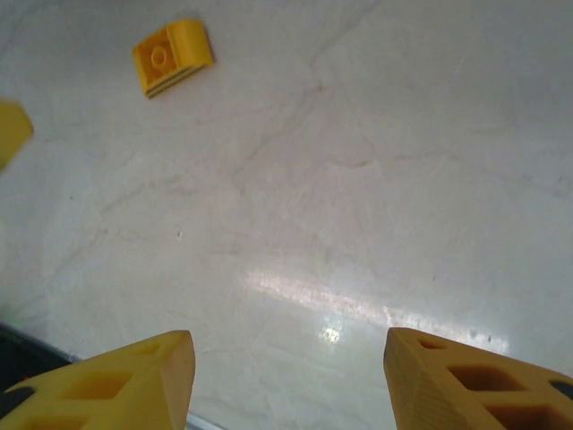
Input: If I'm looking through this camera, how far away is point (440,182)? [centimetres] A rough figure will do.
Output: 20 cm
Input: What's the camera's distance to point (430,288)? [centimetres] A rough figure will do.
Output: 21 cm
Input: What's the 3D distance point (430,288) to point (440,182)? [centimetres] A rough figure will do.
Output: 6 cm
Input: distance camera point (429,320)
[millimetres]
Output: 213 mm
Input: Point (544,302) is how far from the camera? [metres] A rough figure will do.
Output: 0.19 m
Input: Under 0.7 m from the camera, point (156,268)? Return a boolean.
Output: true
